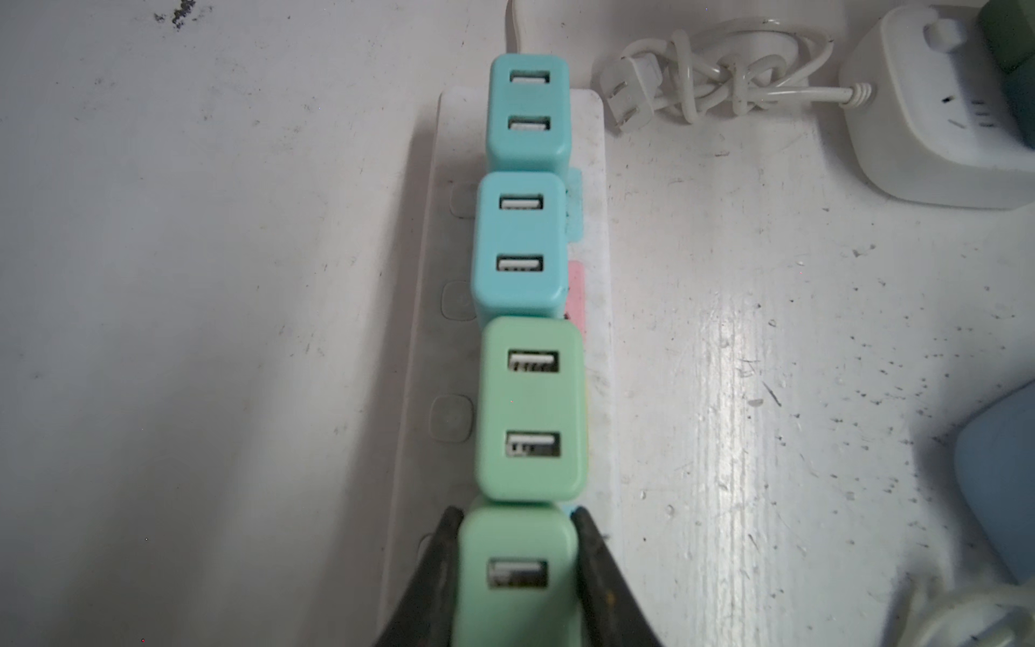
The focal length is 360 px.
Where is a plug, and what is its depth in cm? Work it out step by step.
Location: (530, 452)
Opposite edges: (478, 408), (585, 408)
Size in the image = 585 − 478 = 107 px
Actual size ≈ 2.5 cm
Distance from the camera = focal length × actual size / size in the image = 360 × 2.5 / 107 = 8.4 cm
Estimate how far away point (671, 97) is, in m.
0.20
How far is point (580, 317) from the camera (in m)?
0.14
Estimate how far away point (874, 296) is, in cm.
17.5
